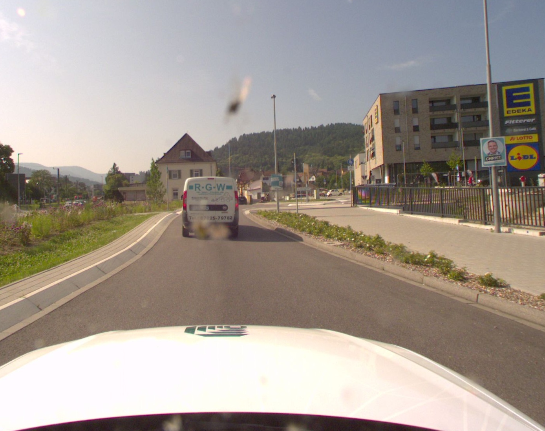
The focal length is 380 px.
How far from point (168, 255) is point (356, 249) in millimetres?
4226

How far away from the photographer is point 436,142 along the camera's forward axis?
68.1m

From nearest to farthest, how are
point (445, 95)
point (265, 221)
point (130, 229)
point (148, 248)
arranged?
point (148, 248), point (130, 229), point (265, 221), point (445, 95)

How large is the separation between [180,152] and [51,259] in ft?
221

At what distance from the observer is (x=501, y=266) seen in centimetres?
756

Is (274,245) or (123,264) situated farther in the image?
(274,245)

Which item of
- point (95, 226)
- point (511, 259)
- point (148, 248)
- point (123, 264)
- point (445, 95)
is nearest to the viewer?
point (123, 264)

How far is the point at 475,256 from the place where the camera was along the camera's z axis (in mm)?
8472

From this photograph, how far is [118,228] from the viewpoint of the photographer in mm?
12942

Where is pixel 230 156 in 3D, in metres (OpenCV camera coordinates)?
(-5.71, -7.45, 48.47)

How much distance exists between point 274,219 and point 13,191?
187ft

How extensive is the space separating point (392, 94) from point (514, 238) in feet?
206

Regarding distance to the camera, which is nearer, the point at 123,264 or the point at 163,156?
the point at 123,264

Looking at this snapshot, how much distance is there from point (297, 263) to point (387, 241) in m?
3.75

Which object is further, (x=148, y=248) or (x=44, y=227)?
(x=44, y=227)

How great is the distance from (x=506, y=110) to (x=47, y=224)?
33.0 meters

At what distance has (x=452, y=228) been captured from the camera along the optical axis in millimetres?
13419

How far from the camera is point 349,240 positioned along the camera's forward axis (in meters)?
10.5

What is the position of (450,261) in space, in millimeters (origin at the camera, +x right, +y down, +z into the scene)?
(3299, 822, 8084)

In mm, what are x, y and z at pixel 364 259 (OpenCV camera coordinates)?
(1743, 841, 8132)

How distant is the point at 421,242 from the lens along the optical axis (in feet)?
34.7

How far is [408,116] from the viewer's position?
6836 centimetres

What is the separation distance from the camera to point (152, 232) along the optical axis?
38.0 ft
